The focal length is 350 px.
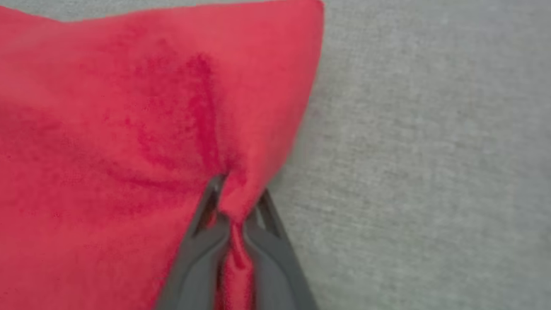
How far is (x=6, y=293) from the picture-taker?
0.088 metres

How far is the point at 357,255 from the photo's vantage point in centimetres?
10.0

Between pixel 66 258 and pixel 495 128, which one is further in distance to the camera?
pixel 495 128

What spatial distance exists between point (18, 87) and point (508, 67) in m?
0.188

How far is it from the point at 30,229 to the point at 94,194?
22mm

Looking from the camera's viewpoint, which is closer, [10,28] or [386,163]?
[386,163]

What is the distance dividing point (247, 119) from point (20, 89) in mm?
92

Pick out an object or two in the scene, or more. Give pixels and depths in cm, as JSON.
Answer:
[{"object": "garment", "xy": [1, 162], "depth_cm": 11.1}]

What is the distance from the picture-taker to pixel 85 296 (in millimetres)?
88

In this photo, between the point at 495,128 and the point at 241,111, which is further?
the point at 495,128

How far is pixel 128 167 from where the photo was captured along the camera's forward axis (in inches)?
4.23

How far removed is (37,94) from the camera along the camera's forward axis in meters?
0.119

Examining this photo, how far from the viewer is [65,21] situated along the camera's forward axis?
16.7 centimetres

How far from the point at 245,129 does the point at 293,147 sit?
1.00 inches

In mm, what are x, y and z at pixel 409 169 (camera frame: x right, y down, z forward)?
(43, 5, 115)

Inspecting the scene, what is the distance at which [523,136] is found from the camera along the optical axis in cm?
12.2

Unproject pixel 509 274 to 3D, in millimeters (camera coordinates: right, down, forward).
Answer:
(63, 32, 97)

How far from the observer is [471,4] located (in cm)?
16.6
